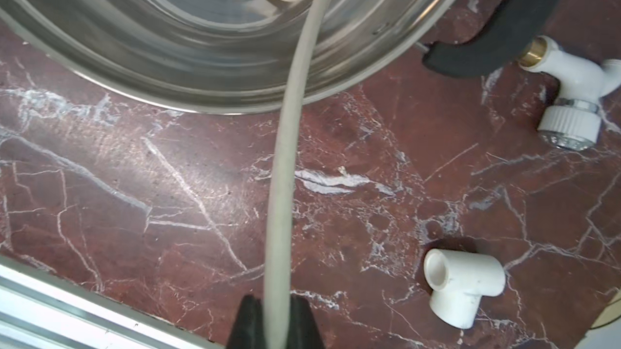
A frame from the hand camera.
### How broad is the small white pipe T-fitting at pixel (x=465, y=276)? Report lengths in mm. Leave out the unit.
61

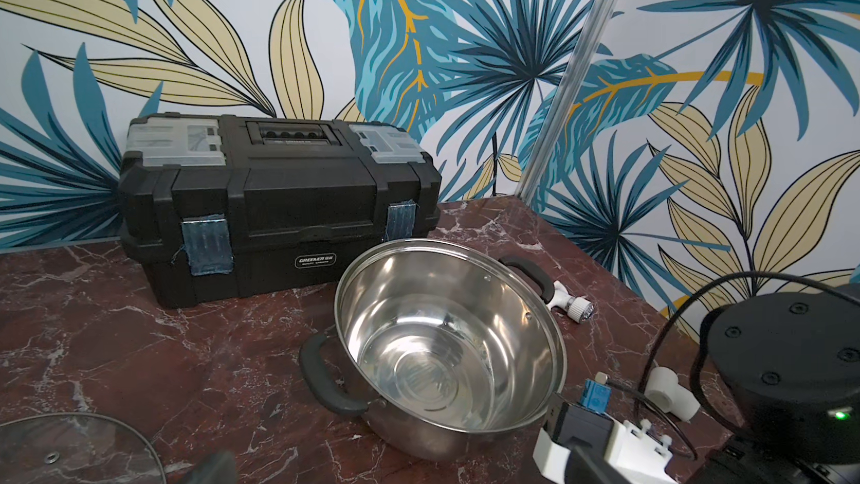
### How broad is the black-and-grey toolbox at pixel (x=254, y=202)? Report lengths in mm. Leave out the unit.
238

